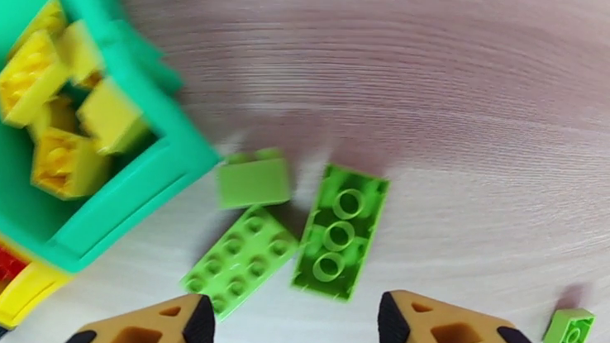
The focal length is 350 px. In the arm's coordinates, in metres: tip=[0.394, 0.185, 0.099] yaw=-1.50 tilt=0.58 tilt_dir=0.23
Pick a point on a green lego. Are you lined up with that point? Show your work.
Green lego: pixel (343, 220)
Going straight down, the gripper lands at: (310, 253)
Error right in the picture: about 0.015 m
Error up in the picture: about 0.017 m
Picture right, in the arm's axes = (cos(yaw), sin(yaw)) = (cos(-1.50), sin(-1.50)) = (0.071, -0.997)
Picture up, in the arm's axes = (-sin(yaw), cos(yaw)) = (0.997, 0.071)
Move = error right * picture right + error up * picture up = 0.015 * (0.071, -0.997) + 0.017 * (0.997, 0.071) = (0.018, -0.014) m
New position = tip + move = (0.394, 0.185) + (0.018, -0.014) = (0.412, 0.171) m
Length of the move = sqrt(0.018^2 + (-0.014)^2) = 0.023 m
Lined up (within 0.02 m)? 0.023 >= 0.02, so no
